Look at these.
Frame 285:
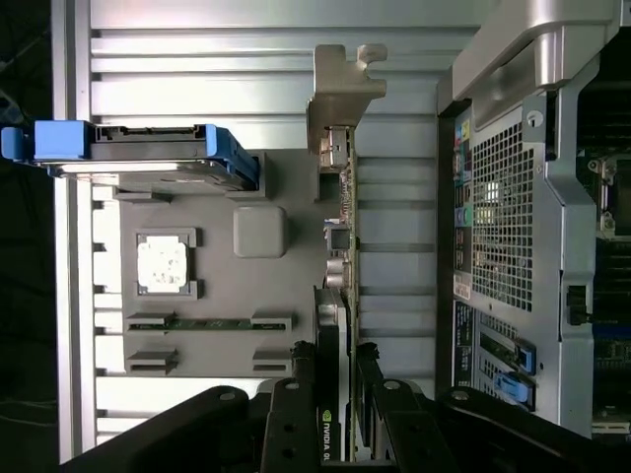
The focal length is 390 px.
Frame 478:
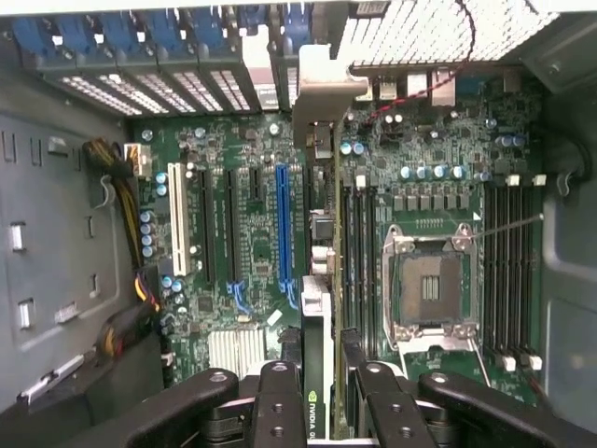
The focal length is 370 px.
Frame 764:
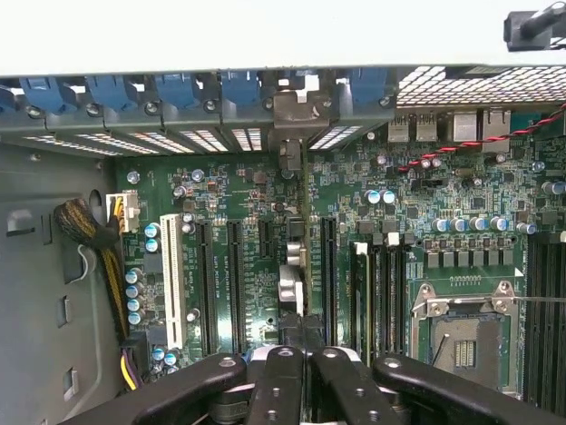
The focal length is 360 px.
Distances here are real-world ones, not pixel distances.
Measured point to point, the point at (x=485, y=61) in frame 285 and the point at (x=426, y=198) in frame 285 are 5.4 inches apart.
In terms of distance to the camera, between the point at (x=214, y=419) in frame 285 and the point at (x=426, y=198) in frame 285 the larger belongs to the point at (x=426, y=198) in frame 285.
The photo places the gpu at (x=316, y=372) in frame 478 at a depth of 5.5 inches.
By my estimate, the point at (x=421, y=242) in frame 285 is 14.2 inches from the camera.
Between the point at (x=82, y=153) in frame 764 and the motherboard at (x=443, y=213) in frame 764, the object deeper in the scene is the motherboard at (x=443, y=213) in frame 764.
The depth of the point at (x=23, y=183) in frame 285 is 48.1 inches.
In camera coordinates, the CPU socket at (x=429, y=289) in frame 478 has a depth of 11.7 inches.
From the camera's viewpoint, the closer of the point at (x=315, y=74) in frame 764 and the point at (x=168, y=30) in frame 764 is the point at (x=168, y=30) in frame 764.
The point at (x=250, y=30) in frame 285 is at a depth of 14.0 inches.
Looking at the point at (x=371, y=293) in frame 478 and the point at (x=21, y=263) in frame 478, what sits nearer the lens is the point at (x=21, y=263) in frame 478.
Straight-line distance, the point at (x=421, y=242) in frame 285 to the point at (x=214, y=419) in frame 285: 11.7 inches.
